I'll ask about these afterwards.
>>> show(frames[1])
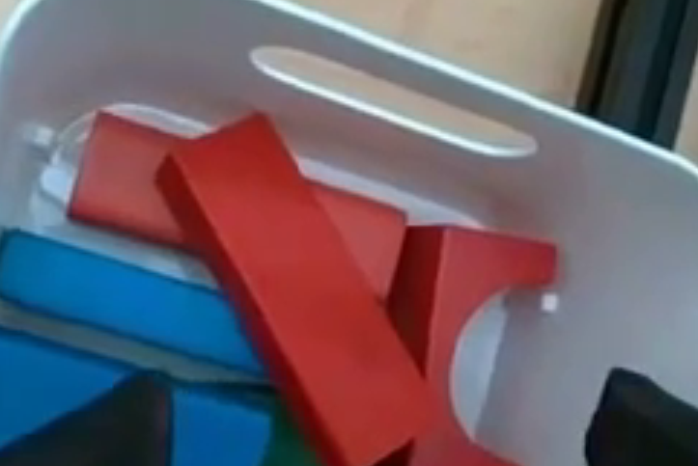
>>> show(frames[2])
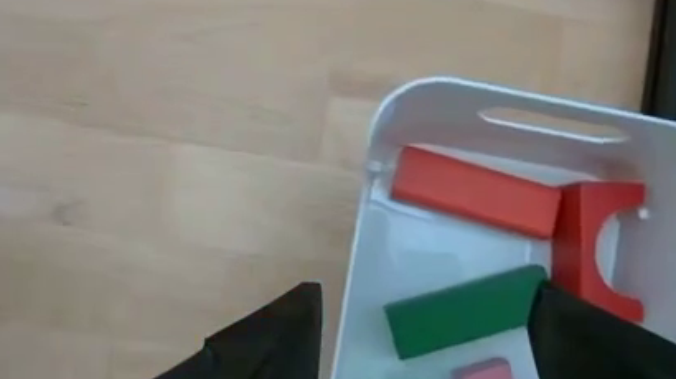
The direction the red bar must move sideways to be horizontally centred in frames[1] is right.
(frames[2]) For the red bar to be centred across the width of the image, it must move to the left.
